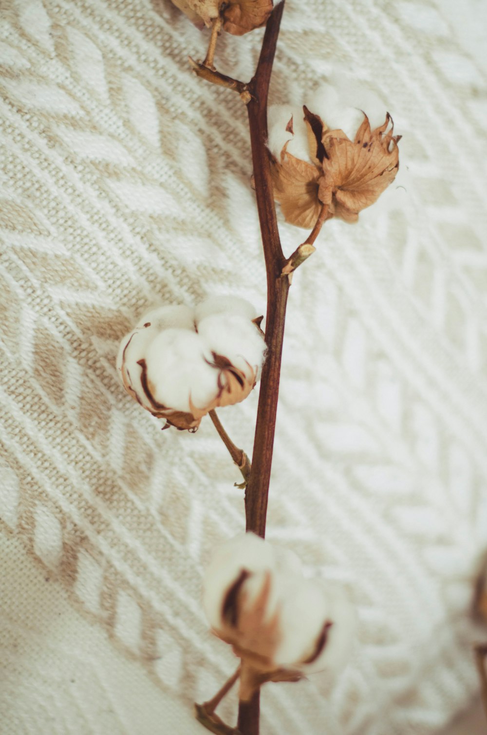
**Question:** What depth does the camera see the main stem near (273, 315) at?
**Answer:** 19.7 cm.

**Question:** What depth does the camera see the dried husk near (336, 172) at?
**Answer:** 19.5 cm.

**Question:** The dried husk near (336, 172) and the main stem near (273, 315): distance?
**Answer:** approx 5.2 cm

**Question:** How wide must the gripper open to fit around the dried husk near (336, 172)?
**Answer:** Looks like 4.7 cm.

